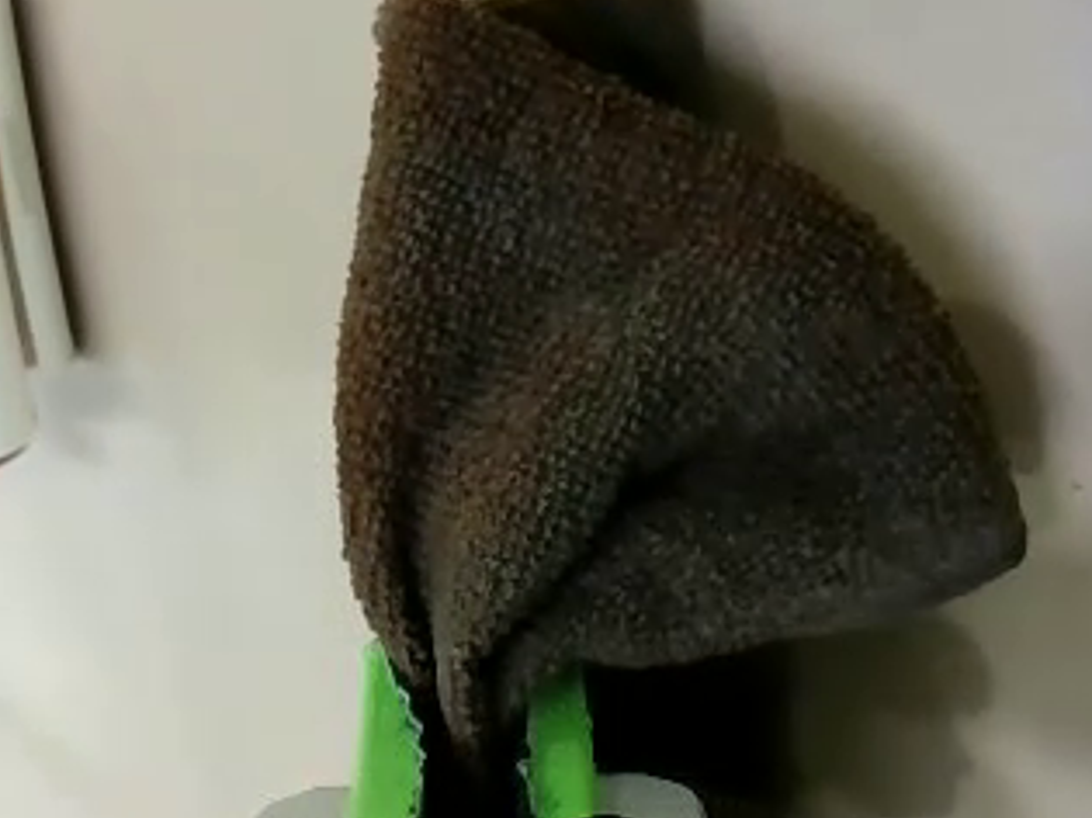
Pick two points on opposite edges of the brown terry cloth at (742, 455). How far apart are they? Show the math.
Physical size: about 7.1 cm
Edges: (346, 552), (980, 398)
Size in pixels = sqrt((980 - 346)^2 + (552 - 398)^2) = 652 px
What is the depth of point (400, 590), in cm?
13.4
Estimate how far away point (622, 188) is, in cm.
13.2
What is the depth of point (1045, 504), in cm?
14.9
